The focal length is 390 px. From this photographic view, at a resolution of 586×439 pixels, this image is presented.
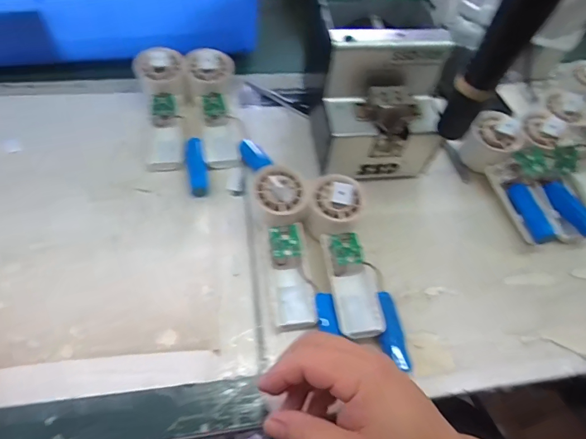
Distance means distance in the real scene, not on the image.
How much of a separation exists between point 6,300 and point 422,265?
40.5 cm

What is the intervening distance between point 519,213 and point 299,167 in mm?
258

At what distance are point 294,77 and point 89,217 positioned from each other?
32.4 cm

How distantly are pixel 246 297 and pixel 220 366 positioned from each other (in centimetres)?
6.7

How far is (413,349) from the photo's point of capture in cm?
37.1

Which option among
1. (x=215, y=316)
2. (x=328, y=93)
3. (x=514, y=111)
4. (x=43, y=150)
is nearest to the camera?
(x=215, y=316)

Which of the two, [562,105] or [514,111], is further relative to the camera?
[514,111]

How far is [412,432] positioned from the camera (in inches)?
8.93

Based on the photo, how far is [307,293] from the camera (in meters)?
0.37

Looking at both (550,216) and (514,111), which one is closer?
(550,216)

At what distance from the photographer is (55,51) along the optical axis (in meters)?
0.51

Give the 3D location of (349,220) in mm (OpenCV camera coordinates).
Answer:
(55, 1, 385)

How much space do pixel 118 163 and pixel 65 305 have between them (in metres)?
0.17

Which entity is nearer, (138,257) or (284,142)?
(138,257)

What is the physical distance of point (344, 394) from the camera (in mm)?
242

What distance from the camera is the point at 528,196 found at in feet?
1.46

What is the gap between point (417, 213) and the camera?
0.46 m

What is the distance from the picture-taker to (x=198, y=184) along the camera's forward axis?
43.9 cm

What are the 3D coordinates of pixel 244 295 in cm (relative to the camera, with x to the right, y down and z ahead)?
(-4.8, 7.4, 38.5)

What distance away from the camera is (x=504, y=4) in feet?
0.96

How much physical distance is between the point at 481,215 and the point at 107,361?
1.357ft

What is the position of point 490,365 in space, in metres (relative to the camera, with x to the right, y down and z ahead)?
(0.180, 0.133, 0.364)

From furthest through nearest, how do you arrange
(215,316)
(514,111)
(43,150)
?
(514,111), (43,150), (215,316)
